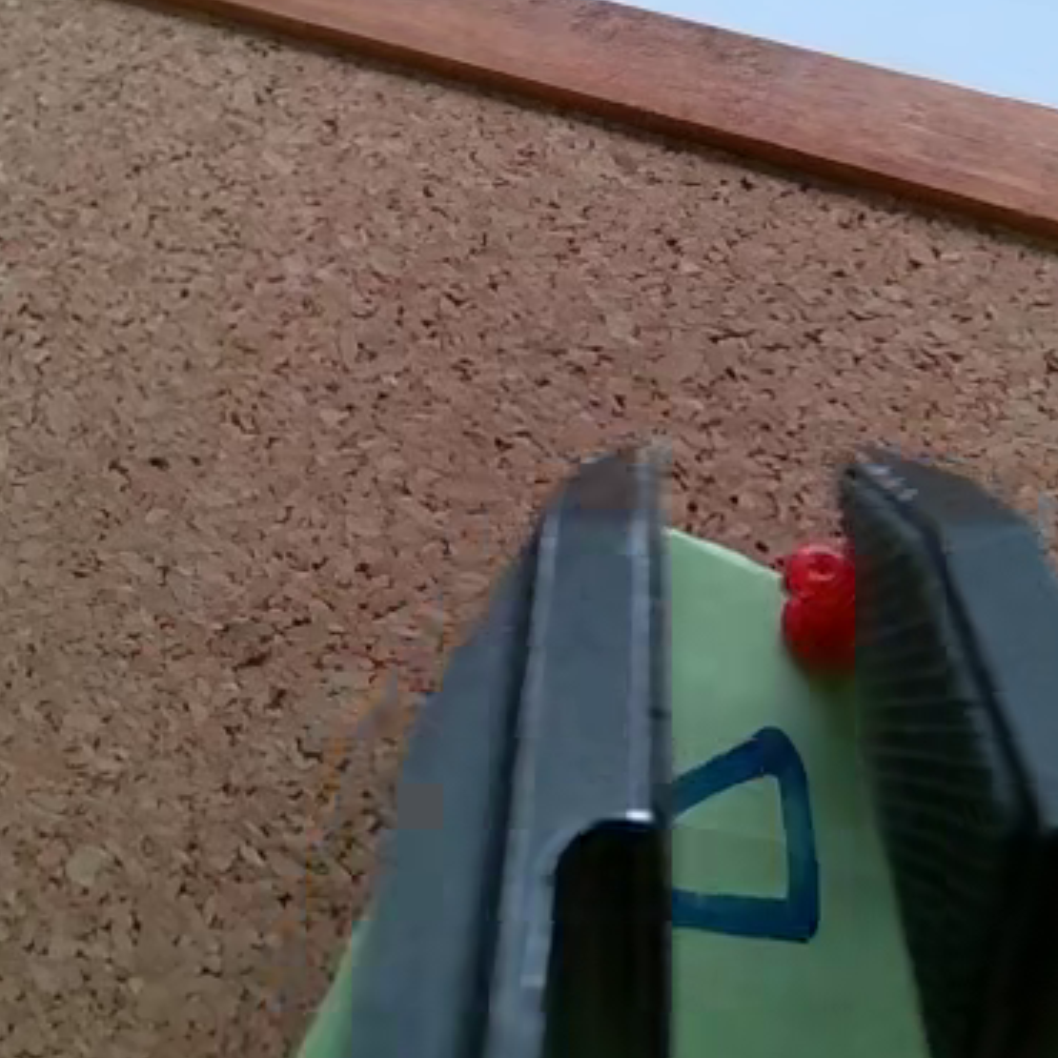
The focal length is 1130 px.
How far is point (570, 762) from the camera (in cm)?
6.1
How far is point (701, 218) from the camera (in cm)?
13.1
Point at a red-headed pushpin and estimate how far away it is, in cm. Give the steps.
Position in the image: (816, 601)
Endpoints: (817, 544), (817, 670)
Size in pixels = 670 − 544 = 126 px
True size ≈ 1.1 cm
Depth = focal length × true size ÷ size in pixels = 1130 × 1.1 ÷ 126 = 9.9 cm
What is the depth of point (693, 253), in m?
0.13
